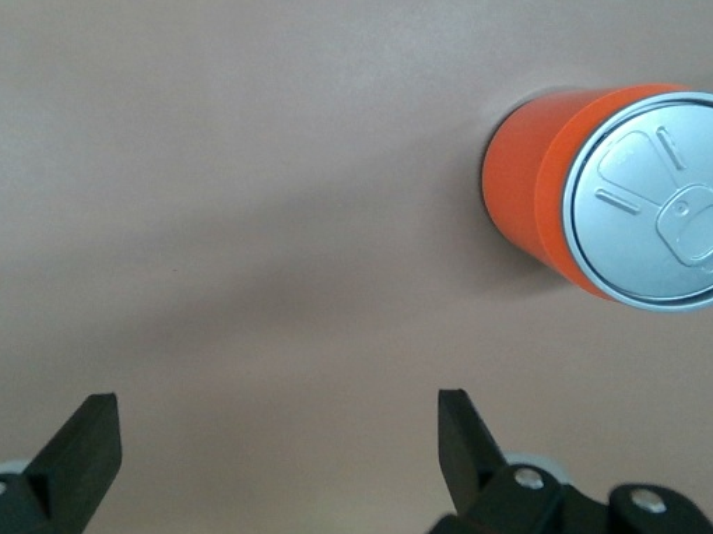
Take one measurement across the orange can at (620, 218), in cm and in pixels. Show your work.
Physical size ≈ 16.2 cm
Endpoints: (620, 88), (620, 301)
Size in the image = 301 − 88 = 213 px
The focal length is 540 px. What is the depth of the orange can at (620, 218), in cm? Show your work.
Depth = focal length × physical size ÷ size in the image = 540 × 16.2 ÷ 213 = 41.1 cm
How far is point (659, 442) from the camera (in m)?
0.644
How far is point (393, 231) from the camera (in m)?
0.618
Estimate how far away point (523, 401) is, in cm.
64.4
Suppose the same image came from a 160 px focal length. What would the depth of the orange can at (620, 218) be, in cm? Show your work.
Depth = focal length × physical size ÷ size in the image = 160 × 16.2 ÷ 213 = 12.2 cm
